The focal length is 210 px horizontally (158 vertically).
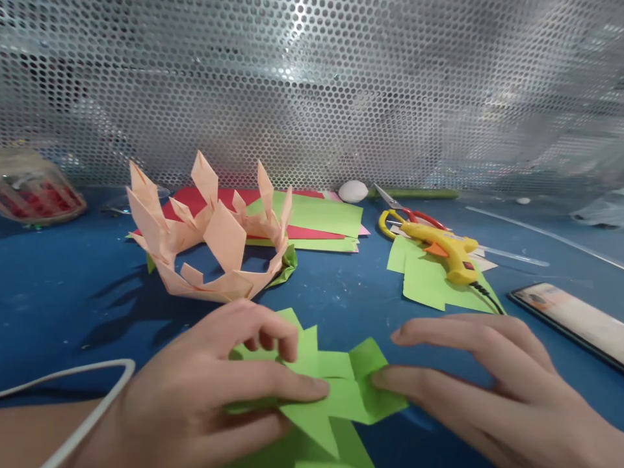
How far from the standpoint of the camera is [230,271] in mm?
153

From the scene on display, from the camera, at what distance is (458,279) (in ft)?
0.849

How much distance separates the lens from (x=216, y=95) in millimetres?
311

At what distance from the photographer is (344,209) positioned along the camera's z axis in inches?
16.41

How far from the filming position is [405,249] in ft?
1.028

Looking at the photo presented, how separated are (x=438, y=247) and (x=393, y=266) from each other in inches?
3.17

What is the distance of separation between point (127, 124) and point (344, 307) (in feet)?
1.606

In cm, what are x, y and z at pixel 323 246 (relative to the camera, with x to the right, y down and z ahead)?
(1.5, 2.2, 29.2)

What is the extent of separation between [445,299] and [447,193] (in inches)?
16.49

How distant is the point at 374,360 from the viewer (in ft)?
0.475

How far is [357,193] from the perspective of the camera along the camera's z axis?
1.418ft

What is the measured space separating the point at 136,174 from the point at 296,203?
286mm

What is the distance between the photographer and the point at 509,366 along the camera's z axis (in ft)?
0.318

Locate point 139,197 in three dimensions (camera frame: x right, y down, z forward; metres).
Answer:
(-0.148, -0.041, 0.167)

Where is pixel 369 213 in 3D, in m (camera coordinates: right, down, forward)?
(0.110, -0.052, 0.407)

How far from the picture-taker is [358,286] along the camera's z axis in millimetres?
241

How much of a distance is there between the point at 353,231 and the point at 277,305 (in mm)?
190

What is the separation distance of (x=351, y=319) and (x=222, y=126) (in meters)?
0.426
